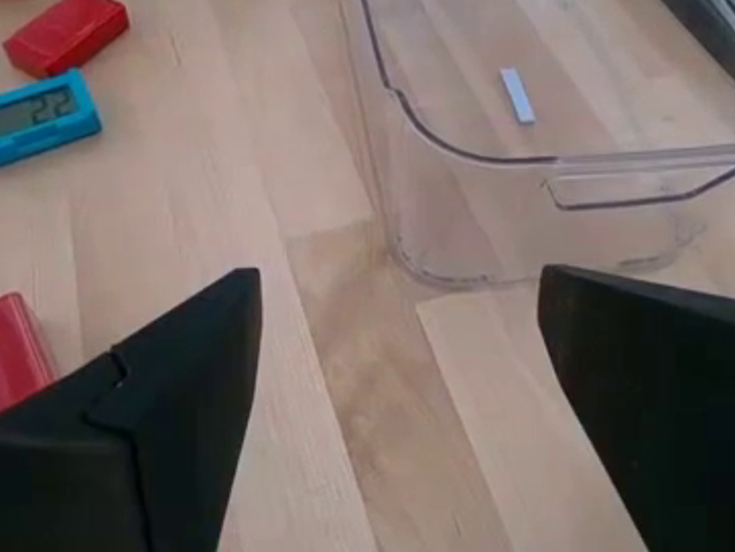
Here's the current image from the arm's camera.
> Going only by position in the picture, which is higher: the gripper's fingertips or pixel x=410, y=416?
the gripper's fingertips
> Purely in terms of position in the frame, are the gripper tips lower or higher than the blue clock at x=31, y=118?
lower
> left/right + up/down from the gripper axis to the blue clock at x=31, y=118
171 millimeters left and 30 millimeters down
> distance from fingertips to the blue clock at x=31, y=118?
roughly 286 millimeters
